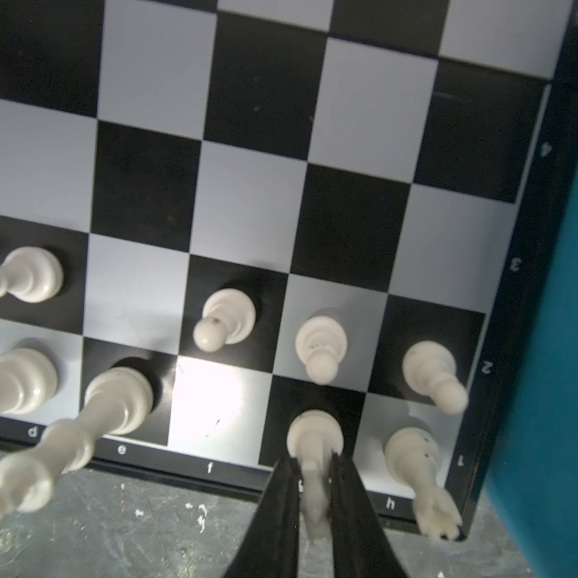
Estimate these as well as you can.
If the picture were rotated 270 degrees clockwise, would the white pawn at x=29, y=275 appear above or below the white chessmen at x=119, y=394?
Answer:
Below.
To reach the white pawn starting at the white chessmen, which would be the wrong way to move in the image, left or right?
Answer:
Right.
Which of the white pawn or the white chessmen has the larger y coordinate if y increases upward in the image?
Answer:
The white pawn.
